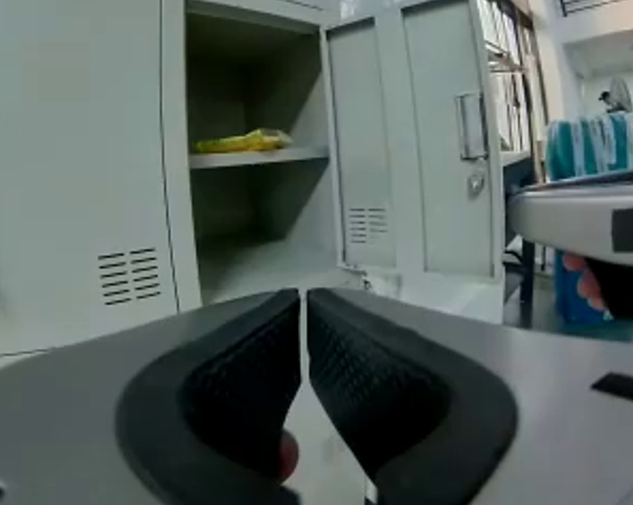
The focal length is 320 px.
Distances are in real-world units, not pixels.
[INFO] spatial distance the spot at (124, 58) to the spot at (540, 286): 2.037 m.
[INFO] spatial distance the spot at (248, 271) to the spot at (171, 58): 0.385 m.
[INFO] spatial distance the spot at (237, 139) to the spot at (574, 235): 0.443 m.
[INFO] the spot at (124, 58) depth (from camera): 0.282 m.
